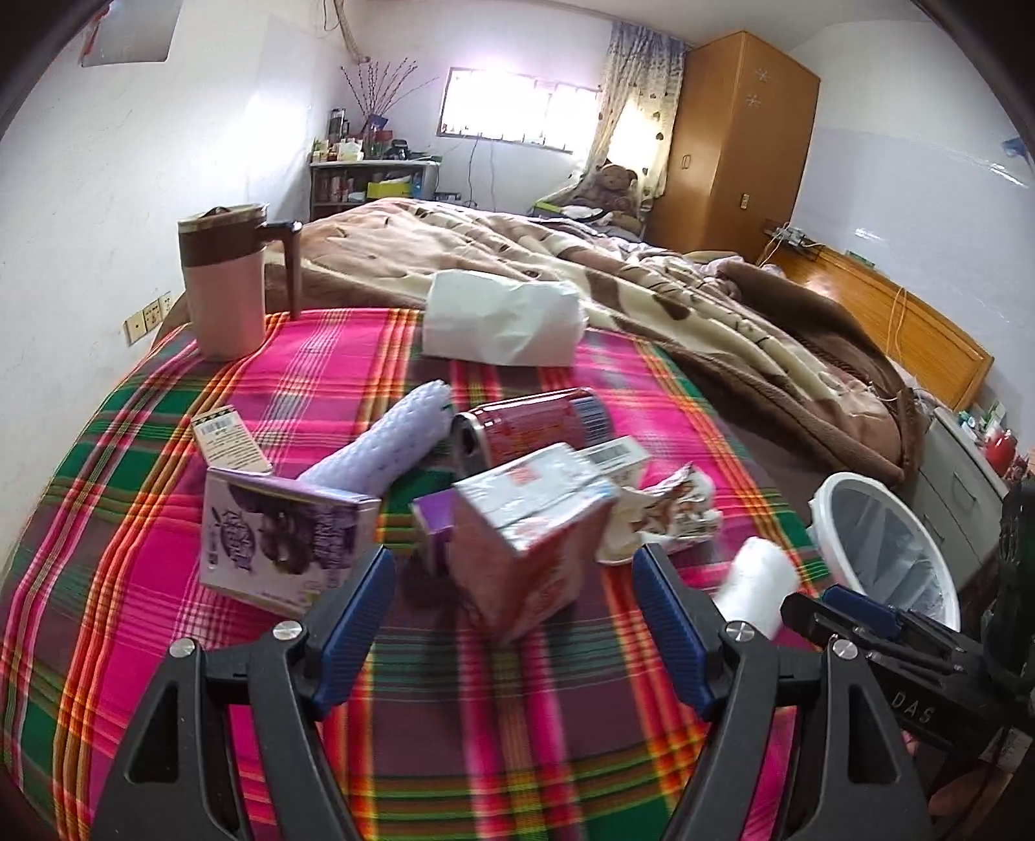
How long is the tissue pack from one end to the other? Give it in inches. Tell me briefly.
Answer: It measures roughly 5.3 in.
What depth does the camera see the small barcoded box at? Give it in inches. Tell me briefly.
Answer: The depth is 6.9 in.
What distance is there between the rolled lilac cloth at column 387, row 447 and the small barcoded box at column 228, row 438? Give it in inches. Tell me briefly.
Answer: That's roughly 3.6 in.
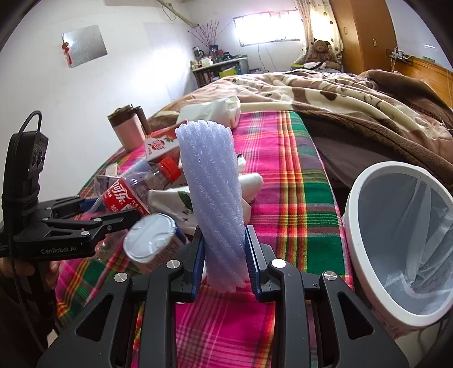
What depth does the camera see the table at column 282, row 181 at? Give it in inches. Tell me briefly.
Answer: The depth is 8.4 in.
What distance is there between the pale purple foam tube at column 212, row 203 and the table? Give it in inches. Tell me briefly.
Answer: That's roughly 5.7 in.
